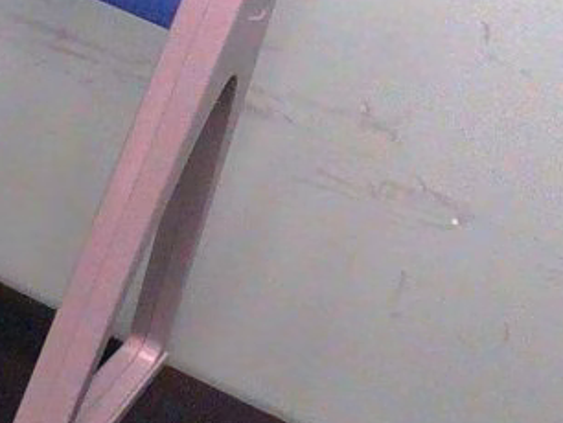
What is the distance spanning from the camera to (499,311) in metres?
0.400

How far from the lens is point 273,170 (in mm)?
404

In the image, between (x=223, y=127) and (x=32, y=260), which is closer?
(x=223, y=127)

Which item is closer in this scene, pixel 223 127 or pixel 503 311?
pixel 223 127

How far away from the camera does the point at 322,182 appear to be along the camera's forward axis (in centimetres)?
40.1

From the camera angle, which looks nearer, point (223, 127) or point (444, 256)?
point (223, 127)

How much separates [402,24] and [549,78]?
0.075m

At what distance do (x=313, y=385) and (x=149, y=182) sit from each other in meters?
0.212

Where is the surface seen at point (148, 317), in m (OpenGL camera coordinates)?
(-0.075, -0.059, -0.399)

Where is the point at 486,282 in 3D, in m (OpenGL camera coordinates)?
(0.109, -0.039, -0.398)

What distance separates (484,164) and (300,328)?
134 millimetres

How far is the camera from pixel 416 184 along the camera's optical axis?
393 mm

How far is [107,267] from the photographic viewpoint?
0.265 m

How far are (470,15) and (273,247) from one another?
0.154 metres

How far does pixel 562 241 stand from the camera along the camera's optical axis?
0.388 meters

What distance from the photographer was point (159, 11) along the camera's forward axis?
10.47 inches

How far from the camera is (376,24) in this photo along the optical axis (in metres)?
0.379

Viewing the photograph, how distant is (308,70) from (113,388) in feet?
0.639

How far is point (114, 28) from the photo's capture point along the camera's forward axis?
402mm

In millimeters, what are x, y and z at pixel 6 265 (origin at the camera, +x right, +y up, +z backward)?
(-175, -34, -446)

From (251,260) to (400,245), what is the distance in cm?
8.3
